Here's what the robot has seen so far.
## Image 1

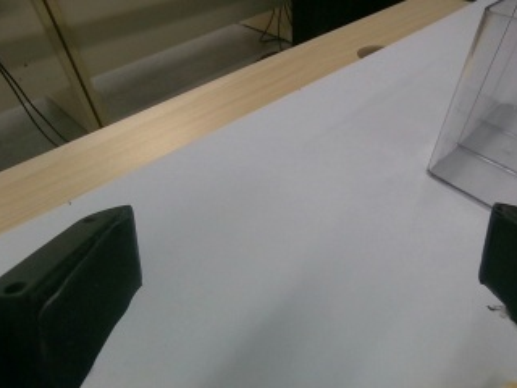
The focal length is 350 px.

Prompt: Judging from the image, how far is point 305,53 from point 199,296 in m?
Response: 0.324 m

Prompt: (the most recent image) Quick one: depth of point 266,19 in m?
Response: 1.672 m

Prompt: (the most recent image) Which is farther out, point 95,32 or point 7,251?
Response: point 95,32

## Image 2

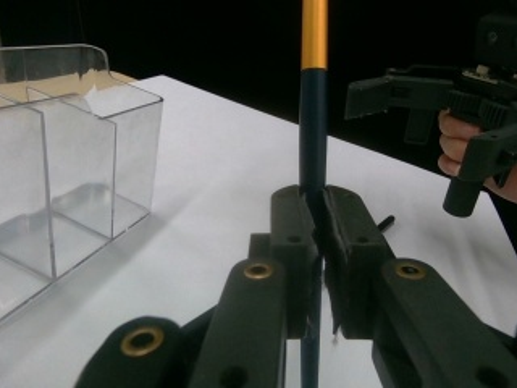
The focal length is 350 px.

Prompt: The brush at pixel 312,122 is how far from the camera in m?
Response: 0.091 m

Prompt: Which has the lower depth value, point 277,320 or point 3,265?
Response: point 277,320

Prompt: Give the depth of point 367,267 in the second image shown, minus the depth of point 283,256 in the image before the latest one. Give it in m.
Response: -0.126 m

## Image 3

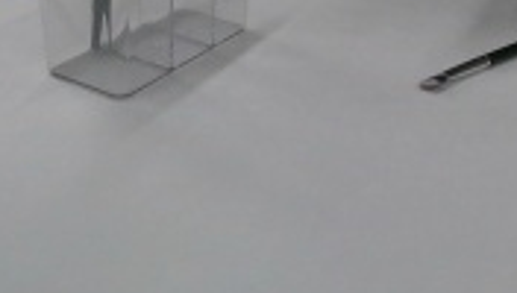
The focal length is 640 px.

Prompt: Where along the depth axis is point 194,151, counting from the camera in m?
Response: 0.295 m

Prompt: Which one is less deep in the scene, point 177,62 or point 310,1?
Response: point 177,62

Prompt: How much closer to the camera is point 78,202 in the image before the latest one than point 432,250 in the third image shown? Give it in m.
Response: 0.069 m

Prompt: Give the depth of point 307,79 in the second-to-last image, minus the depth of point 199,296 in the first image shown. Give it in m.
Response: -0.086 m

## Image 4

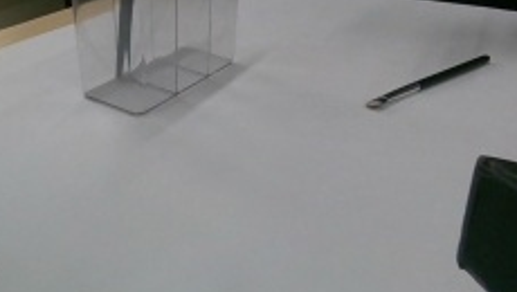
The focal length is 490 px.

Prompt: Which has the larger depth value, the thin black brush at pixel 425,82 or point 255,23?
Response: point 255,23

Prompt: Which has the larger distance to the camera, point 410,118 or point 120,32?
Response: point 410,118

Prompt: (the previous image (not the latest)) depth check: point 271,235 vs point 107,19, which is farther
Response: point 107,19

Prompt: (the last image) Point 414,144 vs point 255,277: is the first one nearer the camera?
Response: no

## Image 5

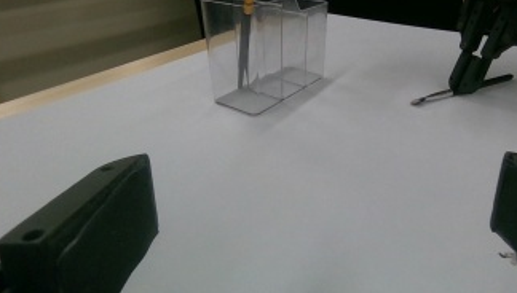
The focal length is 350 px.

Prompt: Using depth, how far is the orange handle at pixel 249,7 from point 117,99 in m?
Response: 0.181 m

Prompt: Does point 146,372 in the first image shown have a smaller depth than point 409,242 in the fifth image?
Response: yes

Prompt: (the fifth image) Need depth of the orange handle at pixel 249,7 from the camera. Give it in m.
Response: 0.282 m

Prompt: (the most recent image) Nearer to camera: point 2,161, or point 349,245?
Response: point 349,245

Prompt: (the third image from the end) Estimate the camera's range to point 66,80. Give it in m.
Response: 0.346 m

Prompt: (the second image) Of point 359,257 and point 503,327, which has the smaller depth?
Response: point 359,257

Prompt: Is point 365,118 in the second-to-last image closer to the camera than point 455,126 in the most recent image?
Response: no

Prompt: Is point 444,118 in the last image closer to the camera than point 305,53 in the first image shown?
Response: yes

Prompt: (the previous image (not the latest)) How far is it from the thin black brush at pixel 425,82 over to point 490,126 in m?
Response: 0.062 m

